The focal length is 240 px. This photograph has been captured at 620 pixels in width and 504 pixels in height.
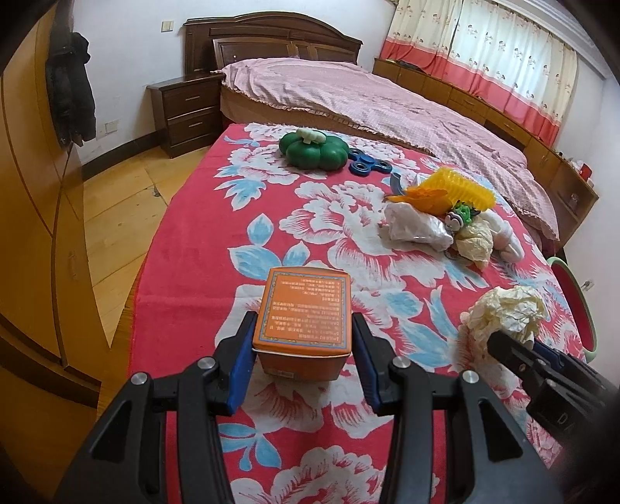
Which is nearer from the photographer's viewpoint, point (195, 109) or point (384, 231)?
point (384, 231)

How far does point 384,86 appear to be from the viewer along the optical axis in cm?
152.8

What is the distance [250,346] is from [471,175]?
0.533 m

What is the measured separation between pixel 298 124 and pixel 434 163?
0.776 meters

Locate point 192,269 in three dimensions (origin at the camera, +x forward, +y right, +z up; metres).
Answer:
(0.170, -0.089, -0.010)

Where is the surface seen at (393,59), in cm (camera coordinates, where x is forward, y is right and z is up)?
(226.6, 118.5, 269.2)

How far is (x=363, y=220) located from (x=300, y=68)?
1.696 metres

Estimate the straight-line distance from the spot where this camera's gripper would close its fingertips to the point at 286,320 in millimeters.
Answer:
28

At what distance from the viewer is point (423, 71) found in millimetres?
2110

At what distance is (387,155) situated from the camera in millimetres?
359

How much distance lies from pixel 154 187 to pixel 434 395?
1.437 meters

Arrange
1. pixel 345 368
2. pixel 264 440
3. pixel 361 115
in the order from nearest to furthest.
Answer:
pixel 264 440, pixel 345 368, pixel 361 115

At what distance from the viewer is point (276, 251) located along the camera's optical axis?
19.2 cm

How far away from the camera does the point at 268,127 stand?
0.371 metres

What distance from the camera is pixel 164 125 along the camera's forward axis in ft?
3.732

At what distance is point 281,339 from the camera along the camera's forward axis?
9.9cm

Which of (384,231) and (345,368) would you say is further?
(384,231)

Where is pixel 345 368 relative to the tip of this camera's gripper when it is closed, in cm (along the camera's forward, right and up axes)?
(0.8, 2.4, -3.6)

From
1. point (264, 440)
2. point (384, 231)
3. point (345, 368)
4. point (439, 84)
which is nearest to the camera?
point (264, 440)

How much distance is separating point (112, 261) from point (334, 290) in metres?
1.069

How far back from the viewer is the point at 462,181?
19.6cm

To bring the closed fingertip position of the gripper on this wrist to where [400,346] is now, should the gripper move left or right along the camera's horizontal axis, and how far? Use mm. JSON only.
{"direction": "right", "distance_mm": 66}

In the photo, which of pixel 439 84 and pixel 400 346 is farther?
pixel 439 84

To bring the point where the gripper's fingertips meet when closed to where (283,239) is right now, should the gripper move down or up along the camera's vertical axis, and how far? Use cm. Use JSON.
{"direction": "up", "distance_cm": 4.9}

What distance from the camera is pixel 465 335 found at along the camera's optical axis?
0.526ft

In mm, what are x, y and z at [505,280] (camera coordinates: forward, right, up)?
(208, 236, -29)

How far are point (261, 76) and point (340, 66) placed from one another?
1075 mm
